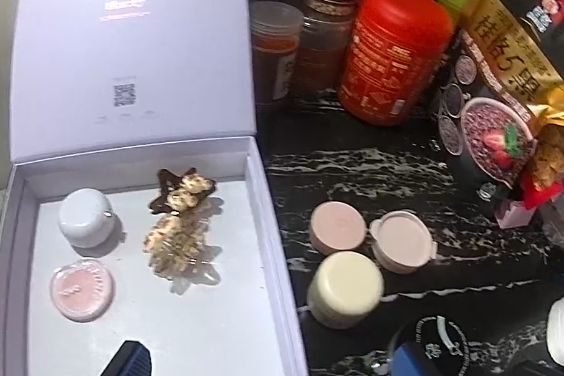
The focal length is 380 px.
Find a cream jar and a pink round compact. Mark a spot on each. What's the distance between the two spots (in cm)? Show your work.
Cream jar: at (346, 289), depth ≈ 28.0 cm
Pink round compact: at (81, 290), depth ≈ 28.6 cm
Offset across the image ≈ 21.2 cm
Depth offset = 28.6 − 28.0 = 0.6 cm
Distance = √(offset across the image² + depth offset²) = √(21.2² + 0.6²) = 21.2 cm
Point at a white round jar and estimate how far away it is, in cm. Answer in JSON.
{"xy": [86, 217], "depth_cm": 29.0}
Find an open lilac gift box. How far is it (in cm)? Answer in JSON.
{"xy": [280, 314], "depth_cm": 28.2}
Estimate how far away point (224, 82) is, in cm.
31.2
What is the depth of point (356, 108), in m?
0.428
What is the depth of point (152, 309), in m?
0.298
